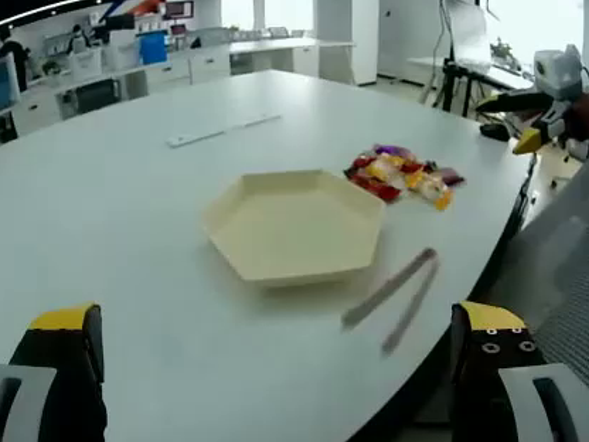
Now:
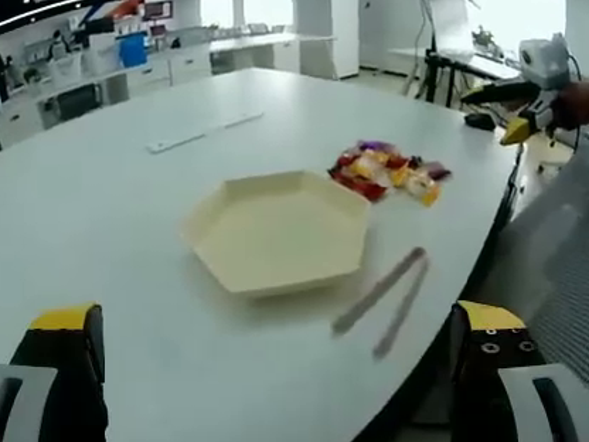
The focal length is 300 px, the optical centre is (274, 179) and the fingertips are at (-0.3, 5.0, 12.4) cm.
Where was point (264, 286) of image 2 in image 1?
[278, 276]
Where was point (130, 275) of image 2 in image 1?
[145, 265]
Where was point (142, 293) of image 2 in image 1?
[156, 283]
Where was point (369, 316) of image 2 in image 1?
[379, 311]
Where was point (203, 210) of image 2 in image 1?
[220, 203]
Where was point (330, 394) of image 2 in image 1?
[336, 386]
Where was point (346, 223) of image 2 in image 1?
[360, 222]
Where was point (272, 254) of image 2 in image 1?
[287, 247]
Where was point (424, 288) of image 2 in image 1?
[433, 288]
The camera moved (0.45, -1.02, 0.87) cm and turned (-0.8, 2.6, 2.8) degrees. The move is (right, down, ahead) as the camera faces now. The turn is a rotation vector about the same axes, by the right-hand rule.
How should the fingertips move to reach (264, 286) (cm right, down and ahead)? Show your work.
In image 1: (278, 276)
Lens distortion: too large to triangulate
Depth by eye ≈ 24.8 cm
Right of the camera ≈ -0.9 cm
Down from the camera ≈ 9.3 cm
From the fingertips = (right, down, depth) − fingertips = (-0.9, 9.3, 24.8) − (-0.3, 5.0, 12.4) = (-0.6, 4.3, 12.4) cm
If I closed now, would that point be between the fingertips? no
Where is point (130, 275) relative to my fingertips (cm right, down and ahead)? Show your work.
In image 1: (145, 265)
Lens distortion: too large to triangulate
Depth by eye ≈ 30.2 cm
Right of the camera ≈ -16.5 cm
Down from the camera ≈ 11.0 cm
From the fingertips = (right, down, depth) − fingertips = (-16.5, 11.0, 30.2) − (-0.3, 5.0, 12.4) = (-16.2, 6.0, 17.8) cm
If I closed now, would that point be between the fingertips? no
